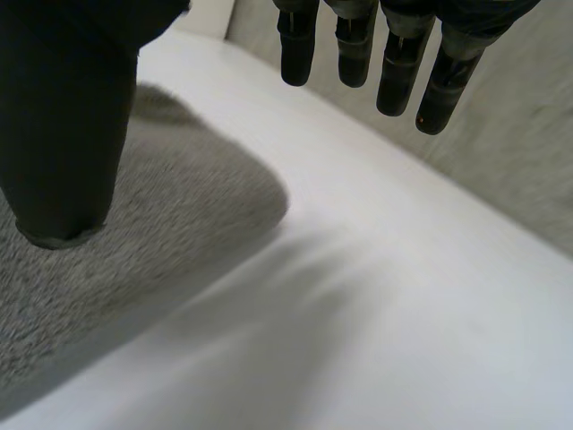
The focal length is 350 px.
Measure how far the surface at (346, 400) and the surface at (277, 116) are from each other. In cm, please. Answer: About 41.5 cm, straight-line.
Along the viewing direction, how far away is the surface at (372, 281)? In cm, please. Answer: Looks like 27.3 cm.
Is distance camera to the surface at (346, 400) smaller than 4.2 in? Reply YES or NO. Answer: NO
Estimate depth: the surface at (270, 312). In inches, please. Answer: Looks like 8.3 in.
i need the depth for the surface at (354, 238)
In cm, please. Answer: The surface at (354, 238) sits about 31.5 cm away.
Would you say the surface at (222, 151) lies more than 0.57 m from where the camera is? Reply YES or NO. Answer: NO
